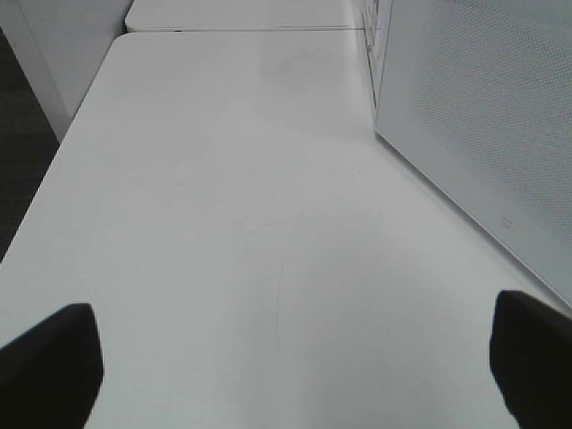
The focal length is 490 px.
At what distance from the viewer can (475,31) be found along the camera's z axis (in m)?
0.357

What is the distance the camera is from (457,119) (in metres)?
0.410

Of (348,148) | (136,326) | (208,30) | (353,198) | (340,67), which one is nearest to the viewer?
(136,326)

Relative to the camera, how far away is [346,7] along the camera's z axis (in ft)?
2.400

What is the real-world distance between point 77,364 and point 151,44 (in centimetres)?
65.4

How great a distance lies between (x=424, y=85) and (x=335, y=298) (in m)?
0.202

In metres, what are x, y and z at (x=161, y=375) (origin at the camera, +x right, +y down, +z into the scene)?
(-0.093, 0.120, 0.374)

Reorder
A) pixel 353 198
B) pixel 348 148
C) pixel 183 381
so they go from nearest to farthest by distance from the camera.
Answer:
1. pixel 183 381
2. pixel 353 198
3. pixel 348 148

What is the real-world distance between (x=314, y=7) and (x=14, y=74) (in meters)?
1.823

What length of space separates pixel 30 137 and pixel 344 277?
1.733 meters

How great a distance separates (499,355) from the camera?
4.64 inches

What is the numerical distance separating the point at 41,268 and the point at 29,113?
171.2 cm

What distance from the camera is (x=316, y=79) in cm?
61.7

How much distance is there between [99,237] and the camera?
1.522ft

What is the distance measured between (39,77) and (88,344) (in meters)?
0.512

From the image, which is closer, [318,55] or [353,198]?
[353,198]

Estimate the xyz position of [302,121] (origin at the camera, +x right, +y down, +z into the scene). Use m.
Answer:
(0.020, -0.108, 0.564)

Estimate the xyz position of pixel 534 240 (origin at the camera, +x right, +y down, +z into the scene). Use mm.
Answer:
(197, 21, 393)

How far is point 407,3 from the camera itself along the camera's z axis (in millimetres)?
410

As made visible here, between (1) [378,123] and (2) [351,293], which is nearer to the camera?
(2) [351,293]

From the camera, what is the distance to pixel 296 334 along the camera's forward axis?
0.391m

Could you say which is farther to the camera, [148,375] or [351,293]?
[351,293]

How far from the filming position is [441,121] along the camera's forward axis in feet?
1.409
